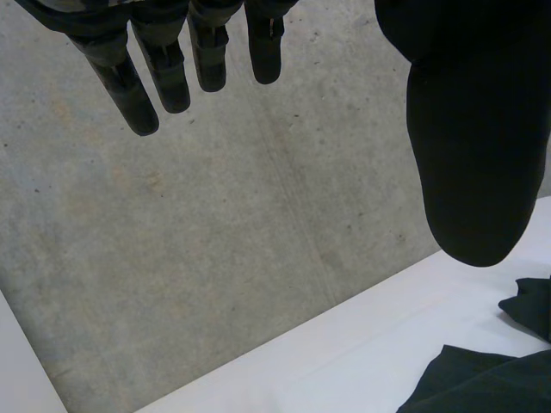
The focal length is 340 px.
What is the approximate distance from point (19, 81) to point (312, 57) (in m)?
0.562

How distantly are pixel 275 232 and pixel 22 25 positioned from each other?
599 millimetres

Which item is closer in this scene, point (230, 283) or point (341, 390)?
point (341, 390)

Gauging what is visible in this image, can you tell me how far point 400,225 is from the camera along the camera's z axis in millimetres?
805

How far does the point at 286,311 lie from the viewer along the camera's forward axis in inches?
29.33

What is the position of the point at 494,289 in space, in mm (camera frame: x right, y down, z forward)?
(397, 146, 609)

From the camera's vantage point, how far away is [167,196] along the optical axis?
673 millimetres

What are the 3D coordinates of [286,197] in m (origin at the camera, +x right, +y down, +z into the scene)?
(0.021, -0.026, 0.733)

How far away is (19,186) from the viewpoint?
1.995 feet

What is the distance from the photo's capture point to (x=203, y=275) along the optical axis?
698 mm

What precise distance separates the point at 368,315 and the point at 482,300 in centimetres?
21.0

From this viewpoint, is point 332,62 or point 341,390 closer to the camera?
point 341,390

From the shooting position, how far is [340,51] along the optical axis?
746 millimetres

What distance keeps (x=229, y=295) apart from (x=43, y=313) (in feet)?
1.144

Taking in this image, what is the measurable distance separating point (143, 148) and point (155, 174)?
0.179ft

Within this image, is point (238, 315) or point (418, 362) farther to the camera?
point (238, 315)

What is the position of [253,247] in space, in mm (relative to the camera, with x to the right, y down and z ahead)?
(-48, 81, 721)

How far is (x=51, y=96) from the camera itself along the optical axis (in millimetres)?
612

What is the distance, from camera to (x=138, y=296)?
668 millimetres

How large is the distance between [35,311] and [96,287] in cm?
11.2

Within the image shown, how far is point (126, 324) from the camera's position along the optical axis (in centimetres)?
66.6
